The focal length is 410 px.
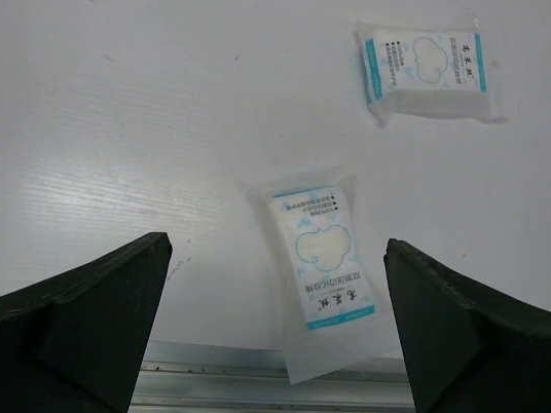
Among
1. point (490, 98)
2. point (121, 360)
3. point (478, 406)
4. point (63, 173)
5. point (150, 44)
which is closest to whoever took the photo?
point (478, 406)

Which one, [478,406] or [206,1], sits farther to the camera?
[206,1]

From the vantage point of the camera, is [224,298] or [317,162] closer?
[224,298]

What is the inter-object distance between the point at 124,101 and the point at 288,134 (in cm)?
15.2

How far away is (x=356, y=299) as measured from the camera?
0.345m

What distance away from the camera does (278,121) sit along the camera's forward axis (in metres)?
0.390

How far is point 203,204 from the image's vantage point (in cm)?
37.0

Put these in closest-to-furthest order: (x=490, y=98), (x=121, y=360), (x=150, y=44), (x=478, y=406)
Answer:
(x=478, y=406) → (x=121, y=360) → (x=150, y=44) → (x=490, y=98)

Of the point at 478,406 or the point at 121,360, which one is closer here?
the point at 478,406

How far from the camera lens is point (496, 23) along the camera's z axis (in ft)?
1.473

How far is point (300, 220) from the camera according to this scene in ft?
1.136

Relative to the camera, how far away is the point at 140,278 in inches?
4.90

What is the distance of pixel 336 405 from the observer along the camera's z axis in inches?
15.52

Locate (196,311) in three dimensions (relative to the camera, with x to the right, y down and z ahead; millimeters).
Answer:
(-69, 93, 360)

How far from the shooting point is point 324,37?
0.407 metres

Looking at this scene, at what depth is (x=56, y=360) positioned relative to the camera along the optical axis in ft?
0.263

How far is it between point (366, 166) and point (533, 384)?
1.153ft

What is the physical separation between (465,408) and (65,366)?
3.28 inches

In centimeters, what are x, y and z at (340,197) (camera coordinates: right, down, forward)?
(5.8, -0.8, 35.4)

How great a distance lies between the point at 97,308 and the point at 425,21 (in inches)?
17.88

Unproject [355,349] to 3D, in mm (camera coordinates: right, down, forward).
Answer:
(76, 136, 380)

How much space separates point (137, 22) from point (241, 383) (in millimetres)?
349

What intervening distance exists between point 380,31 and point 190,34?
0.184 meters
